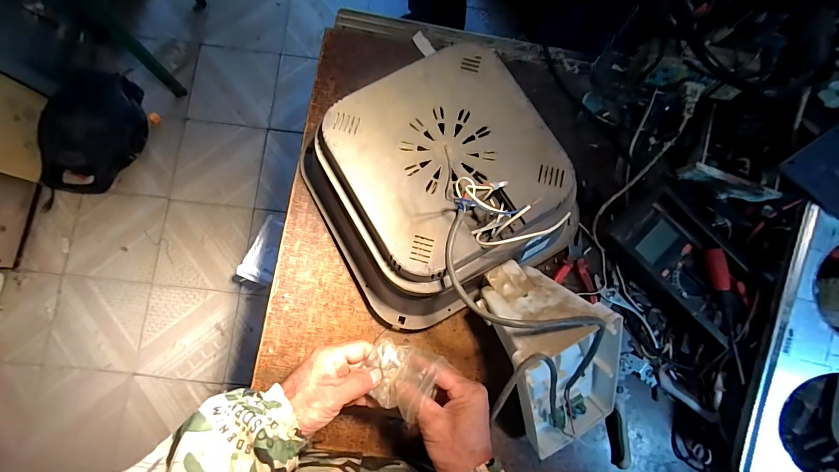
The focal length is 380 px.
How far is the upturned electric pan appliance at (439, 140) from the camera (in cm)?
44.4
